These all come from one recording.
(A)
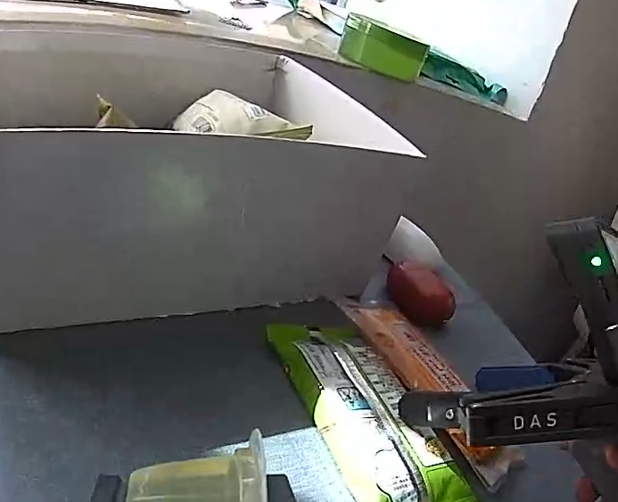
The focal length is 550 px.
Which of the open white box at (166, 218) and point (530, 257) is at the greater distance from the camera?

point (530, 257)

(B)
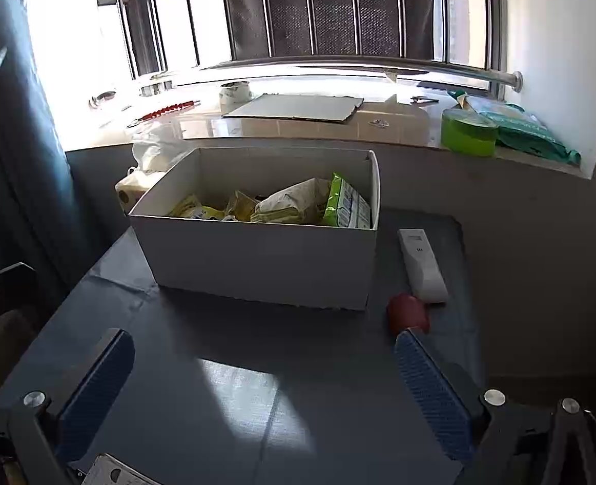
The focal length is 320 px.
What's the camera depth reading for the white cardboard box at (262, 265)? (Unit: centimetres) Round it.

34 cm

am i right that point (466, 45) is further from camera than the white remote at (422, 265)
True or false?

true

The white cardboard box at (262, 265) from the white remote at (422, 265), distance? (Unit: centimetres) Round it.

21 cm

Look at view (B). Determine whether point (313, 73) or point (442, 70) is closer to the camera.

point (442, 70)

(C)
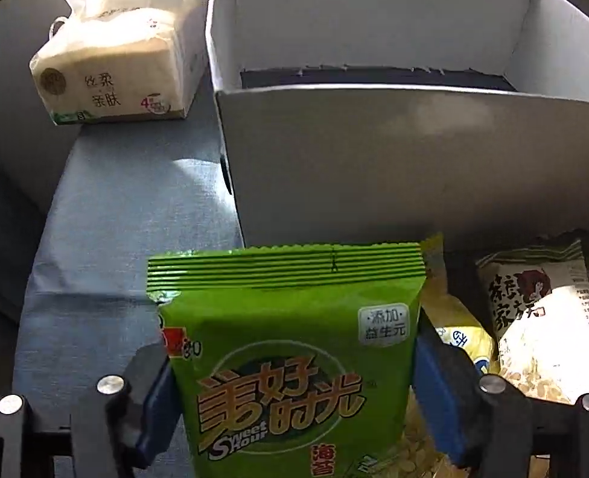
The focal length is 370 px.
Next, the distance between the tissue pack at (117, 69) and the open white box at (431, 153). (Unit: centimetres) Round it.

23 cm

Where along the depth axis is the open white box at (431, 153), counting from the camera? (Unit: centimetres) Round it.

14 cm

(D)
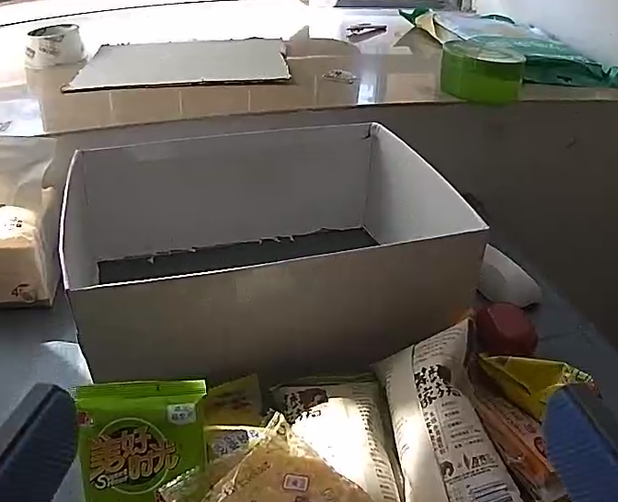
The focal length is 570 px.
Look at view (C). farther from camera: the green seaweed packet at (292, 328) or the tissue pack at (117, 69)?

the tissue pack

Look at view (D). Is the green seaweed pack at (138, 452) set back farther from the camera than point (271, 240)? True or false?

false

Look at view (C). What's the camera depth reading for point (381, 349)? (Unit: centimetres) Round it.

10 cm

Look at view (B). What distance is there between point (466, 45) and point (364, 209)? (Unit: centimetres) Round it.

72 cm

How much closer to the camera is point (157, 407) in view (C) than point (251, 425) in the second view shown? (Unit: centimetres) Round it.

18 cm

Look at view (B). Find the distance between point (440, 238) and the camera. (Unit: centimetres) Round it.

47 cm

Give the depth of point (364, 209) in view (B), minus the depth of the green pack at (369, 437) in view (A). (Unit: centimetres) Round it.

14 cm

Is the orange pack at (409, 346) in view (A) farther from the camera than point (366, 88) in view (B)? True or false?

false

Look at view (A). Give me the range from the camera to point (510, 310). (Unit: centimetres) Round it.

109 cm

